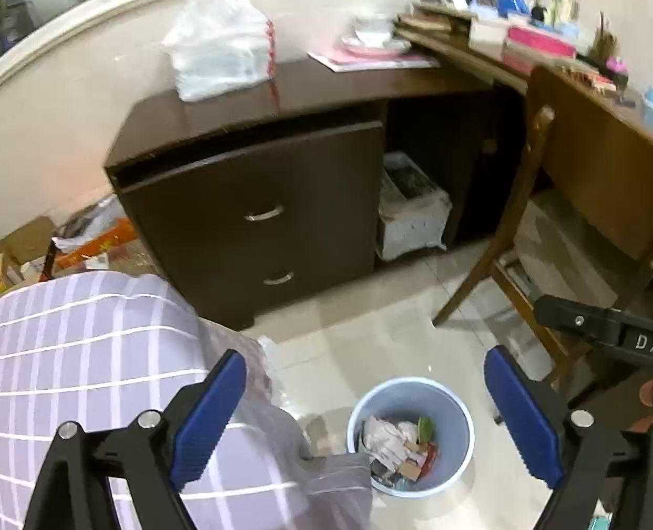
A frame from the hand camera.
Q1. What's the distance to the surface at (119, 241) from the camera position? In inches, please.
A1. 31.8 inches

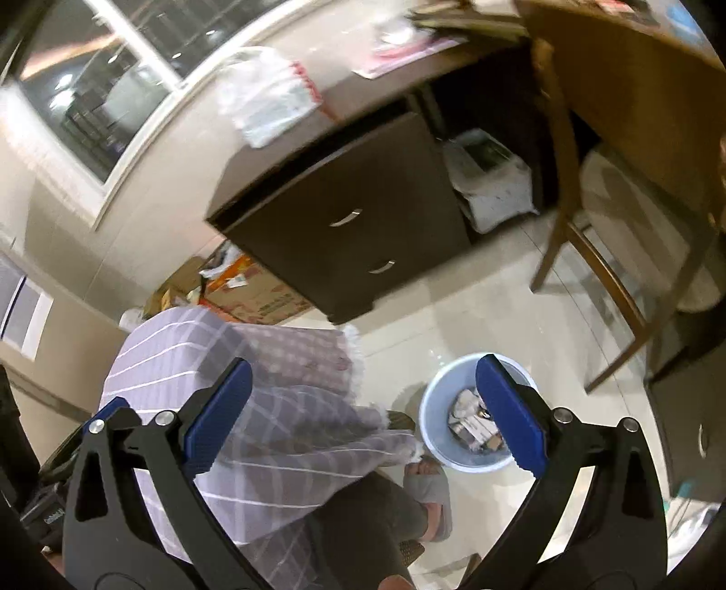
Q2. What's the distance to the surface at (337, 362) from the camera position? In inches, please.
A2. 20.0 inches

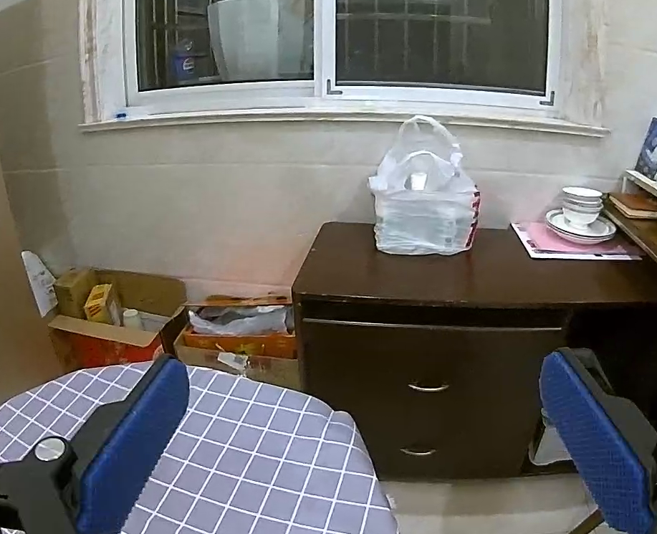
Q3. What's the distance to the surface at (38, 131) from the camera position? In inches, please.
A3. 51.6 inches

